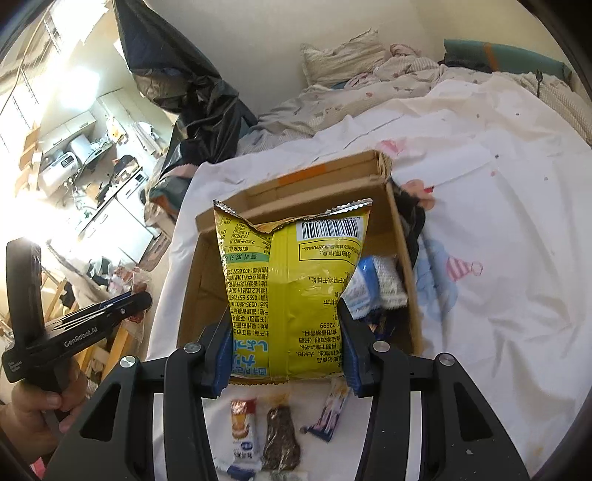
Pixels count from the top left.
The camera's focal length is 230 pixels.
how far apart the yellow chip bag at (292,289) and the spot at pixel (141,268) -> About 104.9 in.
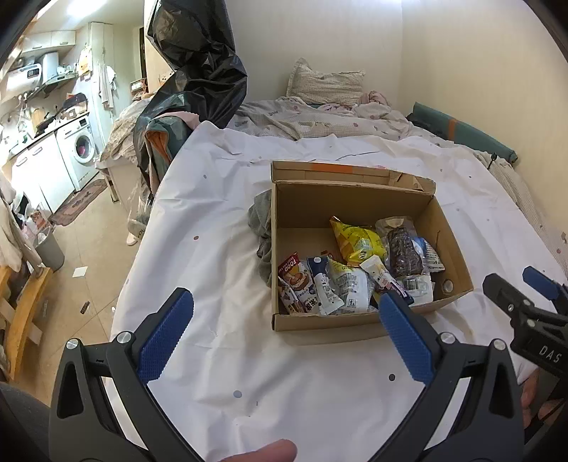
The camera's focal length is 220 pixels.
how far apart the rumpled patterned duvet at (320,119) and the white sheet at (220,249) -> About 33.0 in.
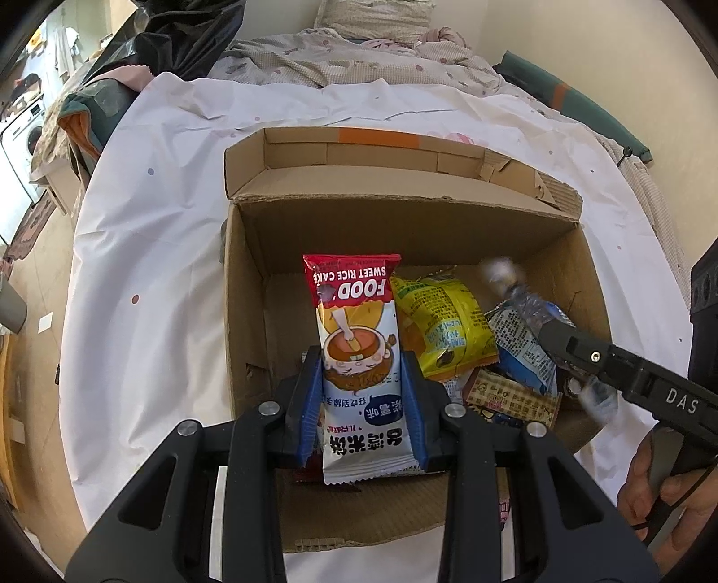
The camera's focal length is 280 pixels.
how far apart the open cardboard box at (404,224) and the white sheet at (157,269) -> About 10.0 in.
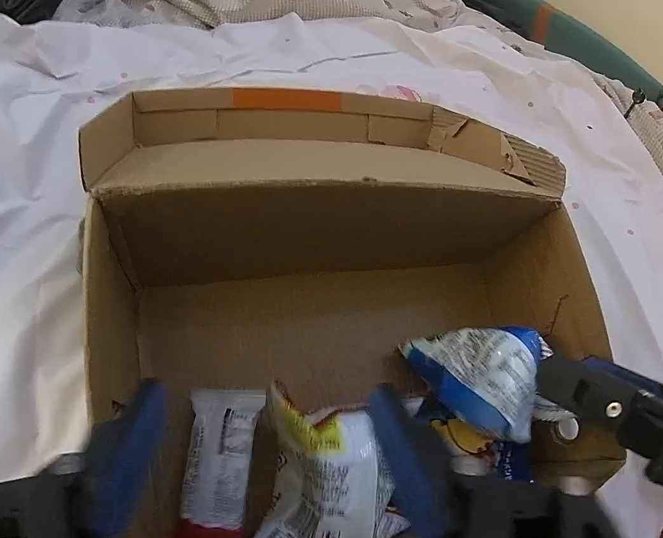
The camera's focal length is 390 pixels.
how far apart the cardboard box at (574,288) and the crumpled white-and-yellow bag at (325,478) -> About 7.8 in.
